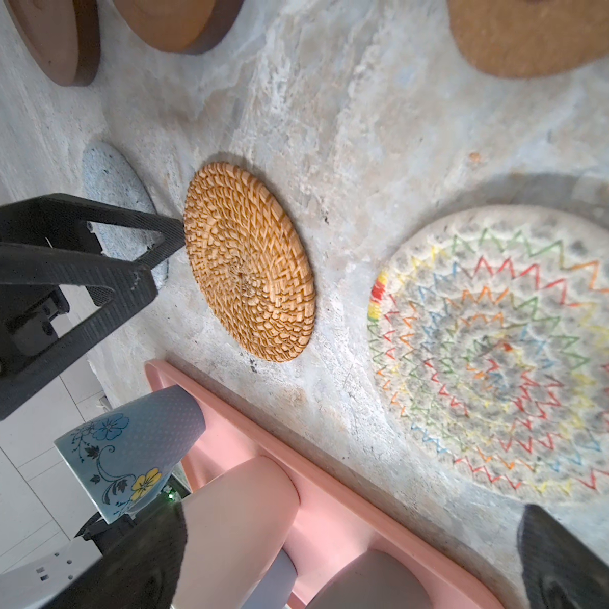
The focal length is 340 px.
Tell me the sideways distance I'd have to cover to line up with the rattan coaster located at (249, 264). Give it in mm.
I need to move sideways to line up with the rattan coaster located at (249, 264), and the move is 48 mm left.
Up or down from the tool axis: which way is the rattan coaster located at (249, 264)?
In gripper coordinates, the vertical direction toward the rattan coaster located at (249, 264) is up.
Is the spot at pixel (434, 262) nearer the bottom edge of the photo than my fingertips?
No.
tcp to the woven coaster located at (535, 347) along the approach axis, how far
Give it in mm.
The fingertips would come level with the woven coaster located at (535, 347) after a forward move of 33 mm.
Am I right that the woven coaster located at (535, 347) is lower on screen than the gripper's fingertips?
No.
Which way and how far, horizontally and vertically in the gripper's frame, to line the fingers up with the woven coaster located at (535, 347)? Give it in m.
Aligning the claw with the woven coaster located at (535, 347) in gripper coordinates takes 0.063 m right and 0.033 m up.
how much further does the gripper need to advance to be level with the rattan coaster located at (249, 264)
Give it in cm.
Counting only the direction the gripper points, the rattan coaster located at (249, 264) is ahead of the jaw tips by 12.2 cm.
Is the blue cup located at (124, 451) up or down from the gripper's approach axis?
In gripper coordinates, pointing straight at the blue cup located at (124, 451) requires the gripper to move down.
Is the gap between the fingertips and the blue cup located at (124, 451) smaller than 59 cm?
yes
